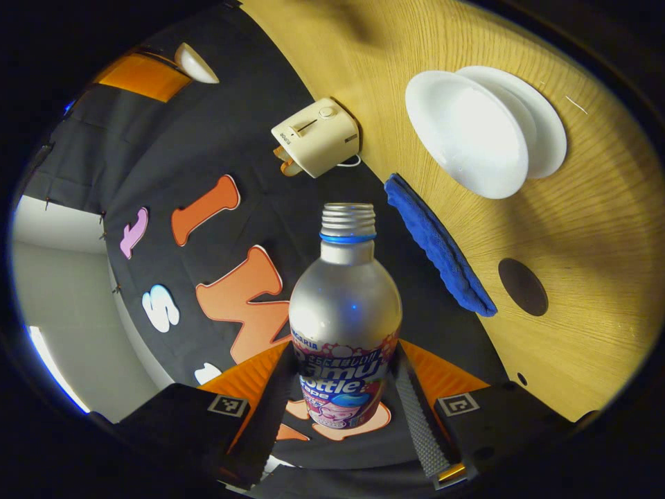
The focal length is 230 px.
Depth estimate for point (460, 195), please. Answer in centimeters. About 23.2 centimeters.
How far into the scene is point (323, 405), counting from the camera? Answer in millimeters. About 107 millimeters.
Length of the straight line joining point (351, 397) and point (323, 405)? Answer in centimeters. About 2.4 centimeters.
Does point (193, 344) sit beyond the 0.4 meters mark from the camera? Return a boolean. True
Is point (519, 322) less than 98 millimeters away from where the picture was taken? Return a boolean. False
